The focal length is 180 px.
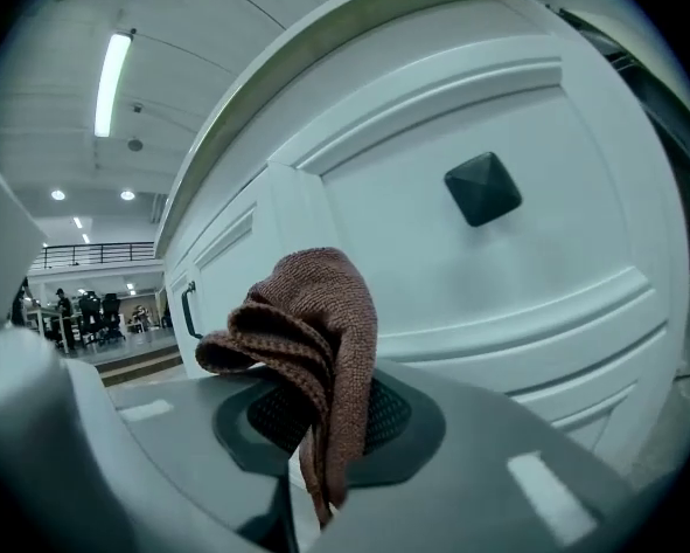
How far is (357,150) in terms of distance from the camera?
0.348 ft

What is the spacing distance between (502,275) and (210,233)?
1.096 feet

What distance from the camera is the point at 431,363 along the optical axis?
0.099 meters

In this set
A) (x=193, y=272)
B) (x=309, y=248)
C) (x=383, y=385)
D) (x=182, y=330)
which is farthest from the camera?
(x=182, y=330)

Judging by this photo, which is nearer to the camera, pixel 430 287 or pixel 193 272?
pixel 430 287

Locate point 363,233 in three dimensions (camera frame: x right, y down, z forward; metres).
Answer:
(0.013, -0.029, 0.116)

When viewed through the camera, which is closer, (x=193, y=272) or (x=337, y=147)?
(x=337, y=147)

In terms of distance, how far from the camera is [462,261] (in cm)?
9.1

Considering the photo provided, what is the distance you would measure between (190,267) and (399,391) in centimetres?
40.8

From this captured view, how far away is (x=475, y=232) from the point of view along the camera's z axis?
0.085m

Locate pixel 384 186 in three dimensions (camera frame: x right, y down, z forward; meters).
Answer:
(0.026, -0.058, 0.105)

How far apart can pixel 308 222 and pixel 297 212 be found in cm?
1.5

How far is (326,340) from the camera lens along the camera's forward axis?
3.22 inches

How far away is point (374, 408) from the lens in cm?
7.4

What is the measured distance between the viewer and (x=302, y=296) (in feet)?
0.260

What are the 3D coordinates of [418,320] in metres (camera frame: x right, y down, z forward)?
(0.046, 0.028, 0.106)

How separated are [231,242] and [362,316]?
0.672 ft

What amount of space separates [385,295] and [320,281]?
0.051 meters

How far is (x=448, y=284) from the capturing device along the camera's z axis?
0.314 ft

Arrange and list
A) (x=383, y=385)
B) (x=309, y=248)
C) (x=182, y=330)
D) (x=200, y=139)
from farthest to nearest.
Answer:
(x=182, y=330) → (x=200, y=139) → (x=309, y=248) → (x=383, y=385)

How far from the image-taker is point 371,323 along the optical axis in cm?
8.3

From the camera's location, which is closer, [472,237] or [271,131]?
[472,237]

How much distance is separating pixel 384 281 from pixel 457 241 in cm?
5.0
